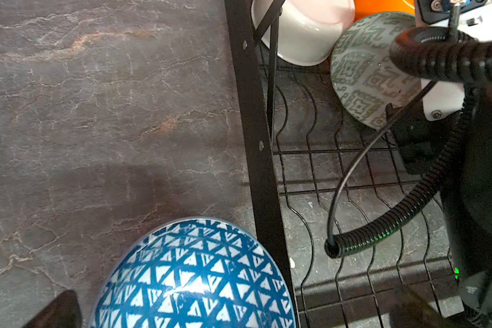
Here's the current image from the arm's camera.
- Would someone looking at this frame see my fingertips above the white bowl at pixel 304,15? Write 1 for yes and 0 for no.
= 0
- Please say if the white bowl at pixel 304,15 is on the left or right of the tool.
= right
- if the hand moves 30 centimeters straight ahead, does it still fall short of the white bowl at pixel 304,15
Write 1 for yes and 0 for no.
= 0
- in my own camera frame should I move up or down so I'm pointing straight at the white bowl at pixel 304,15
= up
